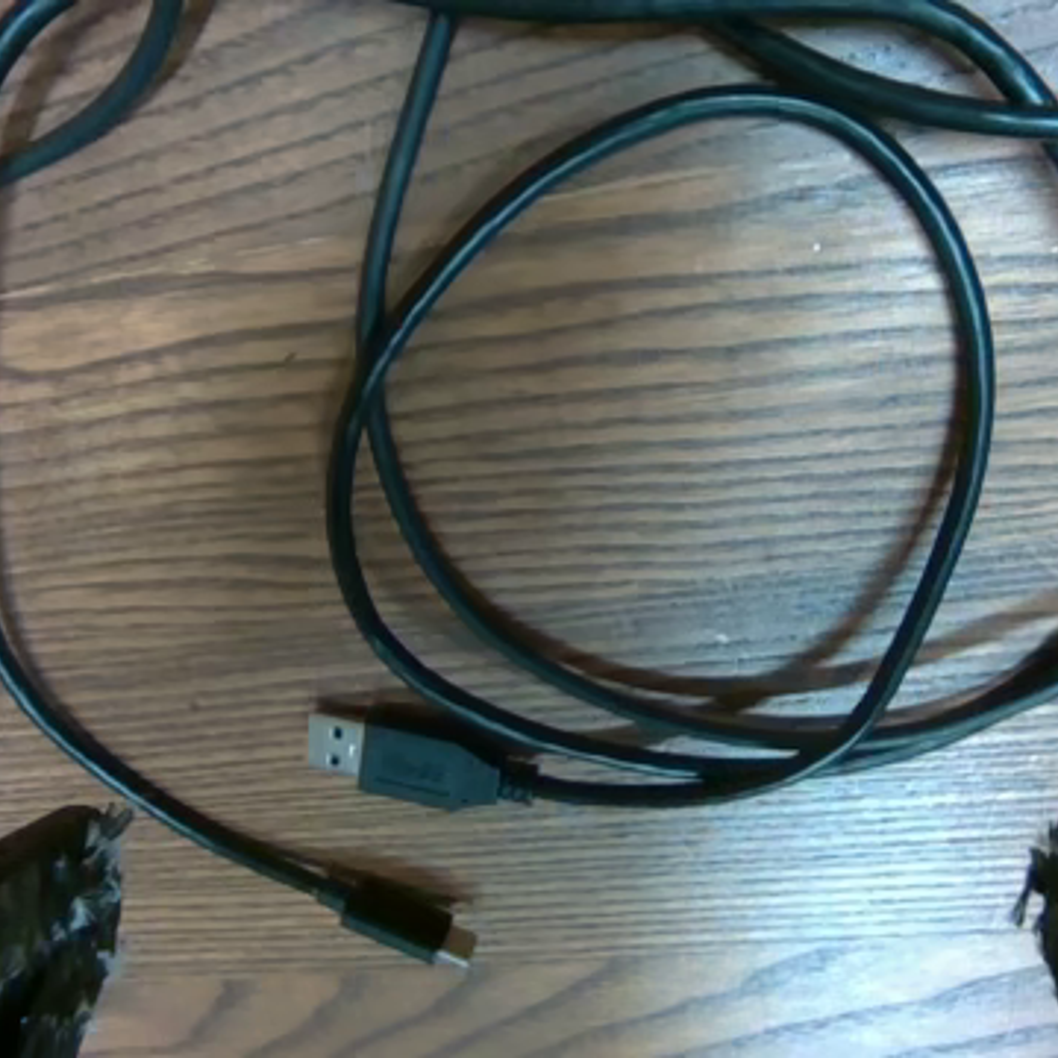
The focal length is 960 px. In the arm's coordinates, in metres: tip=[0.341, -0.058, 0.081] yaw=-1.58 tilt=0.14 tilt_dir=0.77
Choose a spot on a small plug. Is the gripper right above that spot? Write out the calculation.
Small plug: pixel (409, 933)
Going straight down, the gripper lands at: (639, 548)
Error right in the image ≈ -0.048 m
Error up in the image ≈ -0.091 m
Image right, in the arm's axes = (cos(yaw), sin(yaw)) = (cos(-1.58), sin(-1.58)) = (-0.009, -1.000)
Image up, in the arm's axes = (-sin(yaw), cos(yaw)) = (1.000, -0.009)
Move = error right · image right + error up · image up = -0.048 · (-0.009, -1.000) + (-0.091) · (1.000, -0.009) = (-0.091, 0.049) m
Target = tip + move = (0.341, -0.058) + (-0.091, 0.049) = (0.250, -0.009) m
Length of the move = √((-0.091)² + 0.049²) = 0.103 m
Lined up (within 0.02 m)? 0.103 ≥ 0.02, so no
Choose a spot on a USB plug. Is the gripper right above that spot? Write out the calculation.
USB plug: pixel (371, 762)
Going straight down, the gripper lands at: (639, 548)
Error right in the image ≈ -0.054 m
Error up in the image ≈ -0.048 m
Image right, in the arm's axes = (cos(yaw), sin(yaw)) = (cos(-1.58), sin(-1.58)) = (-0.009, -1.000)
Image up, in the arm's axes = (-sin(yaw), cos(yaw)) = (1.000, -0.009)
Move = error right · image right + error up · image up = -0.054 · (-0.009, -1.000) + (-0.048) · (1.000, -0.009) = (-0.048, 0.054) m
Target = tip + move = (0.341, -0.058) + (-0.048, 0.054) = (0.293, -0.004) m
Length of the move = √((-0.048)² + 0.054²) = 0.072 m
Lined up (within 0.02 m)? 0.072 ≥ 0.02, so no
